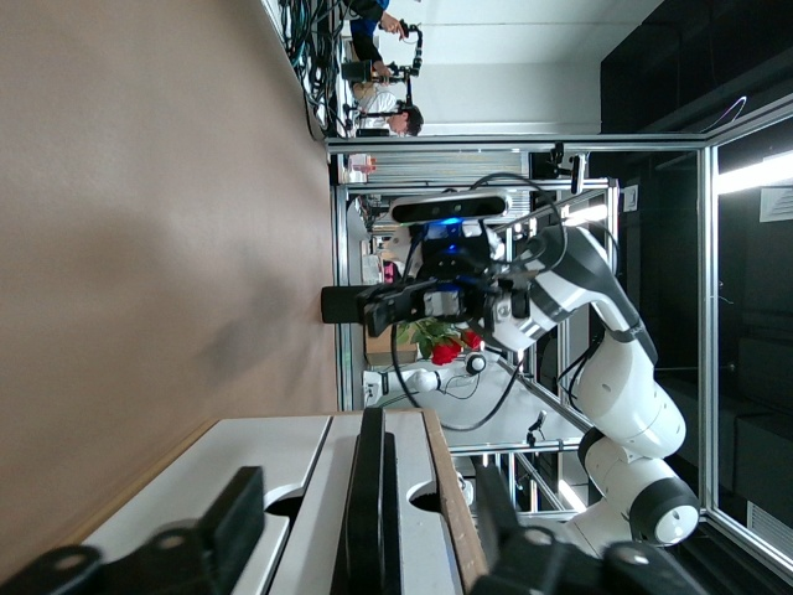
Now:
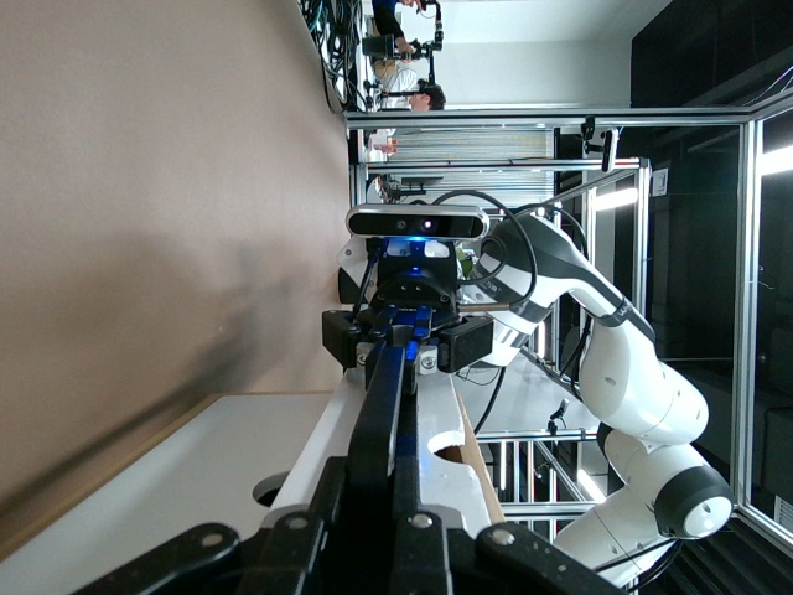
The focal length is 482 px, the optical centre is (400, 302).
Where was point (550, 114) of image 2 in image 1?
[523, 140]
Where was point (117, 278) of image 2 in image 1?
[133, 310]
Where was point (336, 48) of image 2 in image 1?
[317, 79]
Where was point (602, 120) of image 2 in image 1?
[571, 146]
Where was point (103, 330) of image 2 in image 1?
[122, 357]
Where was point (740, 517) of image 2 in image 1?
[709, 521]
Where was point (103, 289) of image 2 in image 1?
[122, 321]
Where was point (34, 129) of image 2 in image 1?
[73, 190]
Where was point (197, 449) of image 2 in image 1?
[203, 461]
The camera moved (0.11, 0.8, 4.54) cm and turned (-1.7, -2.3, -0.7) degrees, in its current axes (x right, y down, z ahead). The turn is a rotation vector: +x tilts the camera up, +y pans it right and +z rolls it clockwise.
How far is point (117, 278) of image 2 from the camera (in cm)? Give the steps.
In image 1: (133, 310)
Lens distortion: small
Without the rotation = (133, 310) rotated by (1.7, 2.3, 0.7) degrees = (158, 293)
Shift in x = 158 - 117 = 41 px
Pixels from centre = 158 - 400 = -242 px
Depth = (focal length · move right - pixels from centre · move ahead) / shift = (482 · 0.11 - (-242) · 4.54) / 41 = (53.02 - (-1098.68)) / 41 = 1151.7 / 41 = 28.1 cm
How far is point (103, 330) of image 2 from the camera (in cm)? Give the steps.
In image 1: (122, 357)
Lens distortion: small
Without the rotation = (122, 357) rotated by (1.7, 2.3, 0.7) degrees = (147, 338)
Shift in x = 147 - 103 = 44 px
Pixels from centre = 147 - 400 = -253 px
Depth = (focal length · move right - pixels from centre · move ahead) / shift = (482 · 0.11 - (-253) · 4.54) / 44 = (53.02 - (-1148.62)) / 44 = 1201.64 / 44 = 27.3 cm
